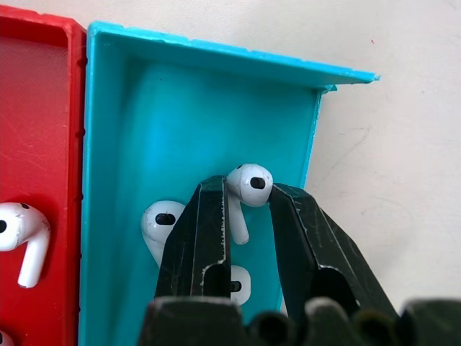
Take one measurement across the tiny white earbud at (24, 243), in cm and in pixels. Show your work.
Physical size ≈ 3.0 cm
Edge pixels: (24, 203), (24, 287)
Size in the image = 287 - 203 = 84 px
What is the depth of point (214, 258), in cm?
6.1
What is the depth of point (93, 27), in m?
0.063
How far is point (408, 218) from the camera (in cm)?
13.9
